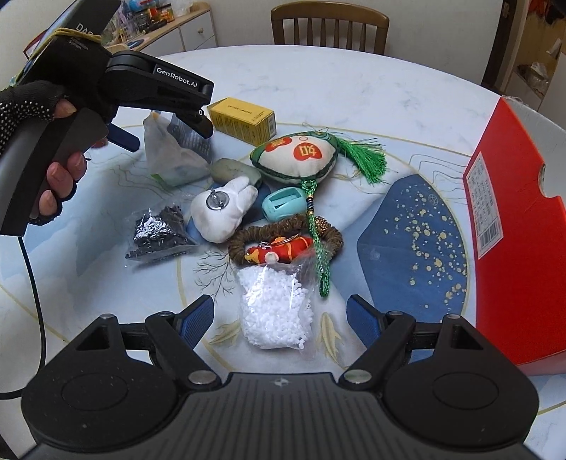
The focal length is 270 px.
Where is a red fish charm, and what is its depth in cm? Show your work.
Position in the image: (283, 249)
Opposite edges: (246, 253), (309, 247)
Apparent size = √((309 − 246)² + (253 − 247)²) = 63 px
Real size ≈ 4.2 cm
Distance from the camera = focal length × real size / apparent size = 270 × 4.2 / 63 = 18.0 cm
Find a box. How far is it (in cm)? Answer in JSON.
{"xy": [250, 123], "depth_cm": 24.4}
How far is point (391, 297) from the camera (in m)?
0.18
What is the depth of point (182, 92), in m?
0.16
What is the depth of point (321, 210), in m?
0.22
